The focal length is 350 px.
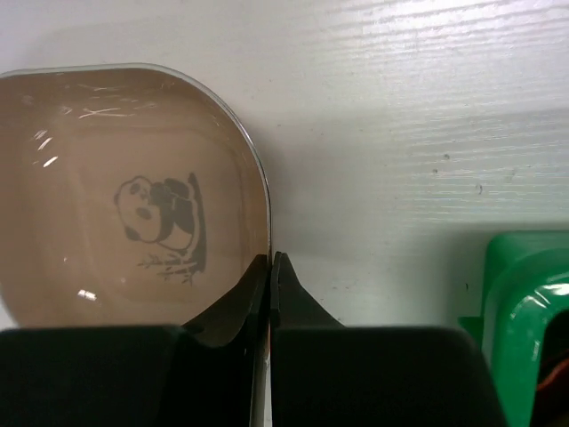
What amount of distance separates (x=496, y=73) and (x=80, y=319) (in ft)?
0.722

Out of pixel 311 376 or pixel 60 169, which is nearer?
pixel 311 376

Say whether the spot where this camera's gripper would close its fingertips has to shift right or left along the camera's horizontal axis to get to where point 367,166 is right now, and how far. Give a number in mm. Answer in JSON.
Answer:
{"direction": "right", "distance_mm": 39}

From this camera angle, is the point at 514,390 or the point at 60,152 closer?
the point at 514,390

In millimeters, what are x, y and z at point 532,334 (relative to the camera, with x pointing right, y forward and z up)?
(65, 92, -31)

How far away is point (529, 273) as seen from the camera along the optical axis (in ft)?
0.300

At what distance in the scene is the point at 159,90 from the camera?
0.148 meters

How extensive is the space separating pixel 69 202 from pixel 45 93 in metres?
0.051

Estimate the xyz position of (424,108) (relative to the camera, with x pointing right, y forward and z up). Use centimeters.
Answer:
(5.3, 13.5, 4.1)

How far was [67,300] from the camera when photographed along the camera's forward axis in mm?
181

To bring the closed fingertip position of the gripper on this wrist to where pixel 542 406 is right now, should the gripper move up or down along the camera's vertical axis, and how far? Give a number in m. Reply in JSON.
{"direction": "down", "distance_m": 0.054}

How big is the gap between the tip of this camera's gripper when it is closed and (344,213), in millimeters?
37

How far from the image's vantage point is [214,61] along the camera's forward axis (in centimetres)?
14.5

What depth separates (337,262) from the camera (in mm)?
163

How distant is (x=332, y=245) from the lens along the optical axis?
16.1 centimetres

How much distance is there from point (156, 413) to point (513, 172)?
0.150 m

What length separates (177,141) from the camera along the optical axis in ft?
0.503

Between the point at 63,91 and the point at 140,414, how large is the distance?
0.171 meters

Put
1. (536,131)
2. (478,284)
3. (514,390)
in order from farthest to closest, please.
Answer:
(478,284) > (536,131) > (514,390)

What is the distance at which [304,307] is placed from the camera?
0.287ft

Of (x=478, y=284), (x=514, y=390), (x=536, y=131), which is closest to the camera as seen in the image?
(x=514, y=390)

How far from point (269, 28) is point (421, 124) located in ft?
0.232

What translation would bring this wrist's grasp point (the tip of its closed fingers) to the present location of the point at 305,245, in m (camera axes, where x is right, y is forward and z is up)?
(0.014, 0.014, 0.005)

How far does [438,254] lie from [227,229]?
0.095m

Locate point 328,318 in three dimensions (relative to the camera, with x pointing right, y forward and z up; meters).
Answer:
(0.010, 0.081, -0.024)

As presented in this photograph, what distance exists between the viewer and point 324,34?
0.440 ft

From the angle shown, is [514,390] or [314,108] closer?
[514,390]
